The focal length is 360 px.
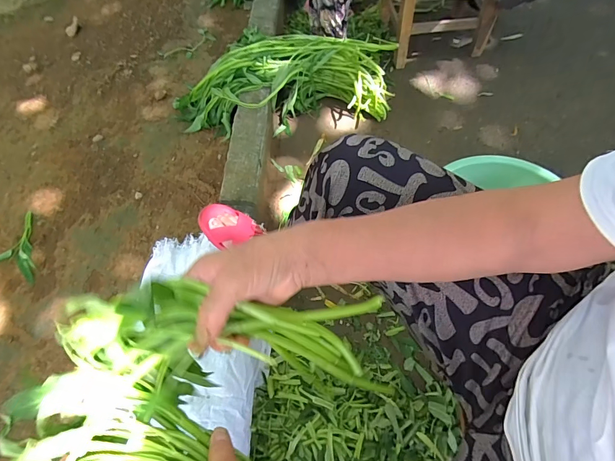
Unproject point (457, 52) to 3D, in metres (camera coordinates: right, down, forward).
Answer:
(0.522, -0.620, 1.271)

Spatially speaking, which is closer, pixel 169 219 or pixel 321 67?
pixel 169 219

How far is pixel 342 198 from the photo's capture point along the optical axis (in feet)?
1.255

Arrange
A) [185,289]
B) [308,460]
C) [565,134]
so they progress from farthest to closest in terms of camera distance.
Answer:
1. [565,134]
2. [308,460]
3. [185,289]

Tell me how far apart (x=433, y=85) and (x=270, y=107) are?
0.557m

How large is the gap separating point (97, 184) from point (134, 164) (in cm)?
11.8

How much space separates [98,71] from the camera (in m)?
1.331

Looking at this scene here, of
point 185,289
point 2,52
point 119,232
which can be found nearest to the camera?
point 185,289

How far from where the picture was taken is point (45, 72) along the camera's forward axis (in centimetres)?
134.4

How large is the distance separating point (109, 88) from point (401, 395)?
133.8 centimetres

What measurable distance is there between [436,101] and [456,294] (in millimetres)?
944

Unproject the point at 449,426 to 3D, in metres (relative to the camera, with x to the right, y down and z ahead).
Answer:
(0.264, 0.365, 0.668)

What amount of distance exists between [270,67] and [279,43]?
72 millimetres

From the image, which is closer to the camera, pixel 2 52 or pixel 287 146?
pixel 287 146

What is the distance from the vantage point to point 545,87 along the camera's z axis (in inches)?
45.00

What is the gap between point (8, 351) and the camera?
78.0cm

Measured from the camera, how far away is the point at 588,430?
25.4 cm

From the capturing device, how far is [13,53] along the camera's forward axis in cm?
140.8

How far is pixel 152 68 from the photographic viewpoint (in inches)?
52.08

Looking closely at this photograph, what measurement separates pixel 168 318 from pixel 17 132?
4.257 feet

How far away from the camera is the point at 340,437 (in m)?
0.633

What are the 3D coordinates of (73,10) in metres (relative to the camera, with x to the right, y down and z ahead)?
(-1.033, -0.971, 1.574)

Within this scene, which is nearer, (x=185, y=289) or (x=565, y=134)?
(x=185, y=289)
